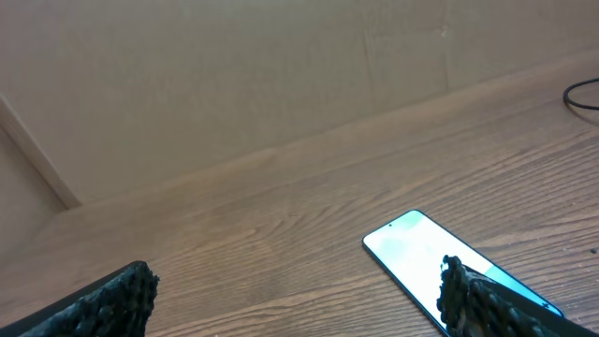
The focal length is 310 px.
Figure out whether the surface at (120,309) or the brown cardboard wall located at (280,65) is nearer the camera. surface at (120,309)
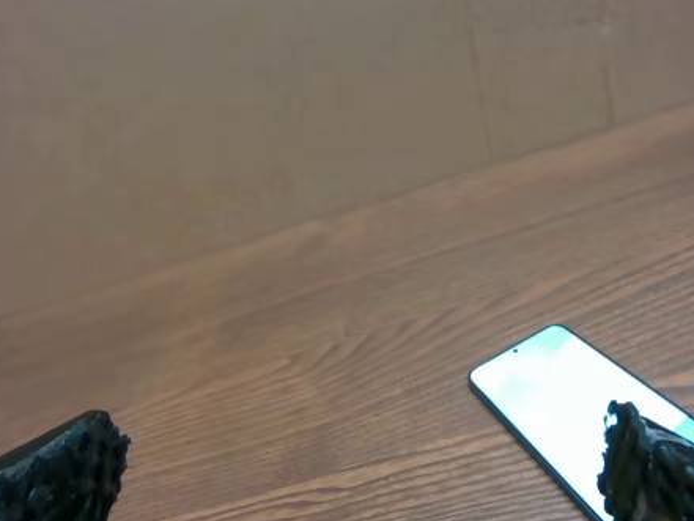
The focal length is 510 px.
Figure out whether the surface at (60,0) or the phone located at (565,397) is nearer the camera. phone located at (565,397)
